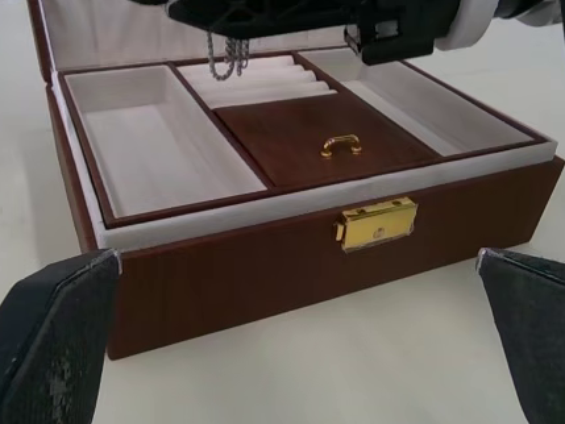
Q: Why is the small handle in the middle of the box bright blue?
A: It isn't blue; it's gold.
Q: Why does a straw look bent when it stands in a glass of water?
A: Light changes direction as it passes between water and air, which is called refraction.
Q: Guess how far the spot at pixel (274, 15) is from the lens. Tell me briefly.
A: Roughly 19.7 centimeters from the viewpoint.
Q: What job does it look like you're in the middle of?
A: It looks like a silver chain is being put into or taken out of a jewelry box.
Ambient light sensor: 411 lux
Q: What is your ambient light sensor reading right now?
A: 411 lux
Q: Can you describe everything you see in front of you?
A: An open dark brown box with a pale lining sits on a white surface, with open compartments on both sides and padded rolls and a covered section in the middle. A black robot gripper reaches in from the top with a silver chain hanging beneath it. Two dark gripper fingers show at the lower left and right edges.
